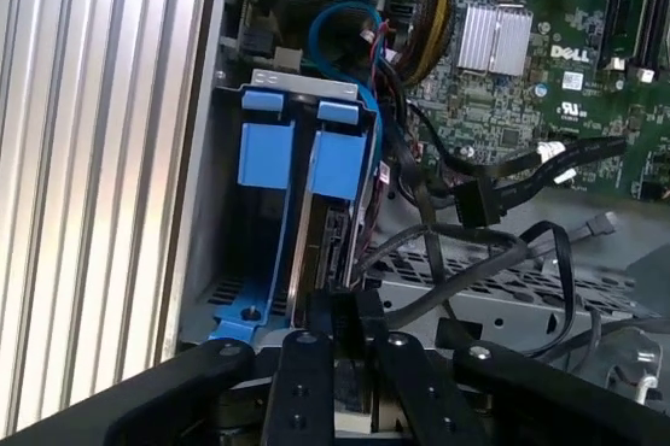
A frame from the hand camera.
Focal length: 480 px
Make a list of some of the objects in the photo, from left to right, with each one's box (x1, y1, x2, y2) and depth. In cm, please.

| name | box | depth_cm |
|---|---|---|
| blue cable | [308, 1, 383, 169] | 25.9 |
| black cable | [377, 61, 408, 130] | 25.0 |
| black cable | [383, 113, 444, 283] | 22.5 |
| black cable | [396, 170, 455, 211] | 32.5 |
| silver heat sink | [458, 5, 532, 76] | 31.6 |
| black cable | [495, 136, 628, 212] | 18.2 |
| black cable | [520, 221, 576, 357] | 26.6 |
| black cable | [531, 212, 617, 258] | 32.6 |
| black cable | [571, 307, 602, 375] | 20.8 |

